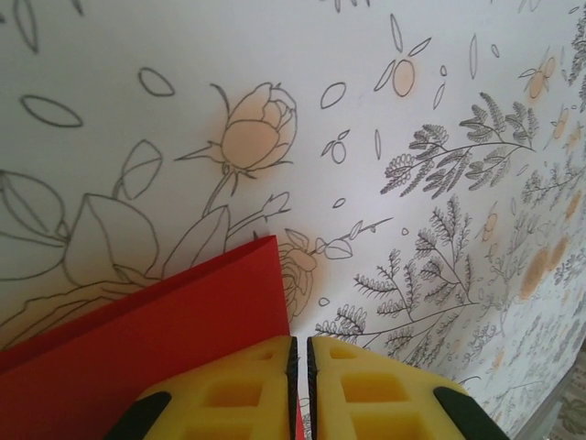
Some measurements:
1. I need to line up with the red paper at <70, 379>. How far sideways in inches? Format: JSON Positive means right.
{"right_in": -1.6}
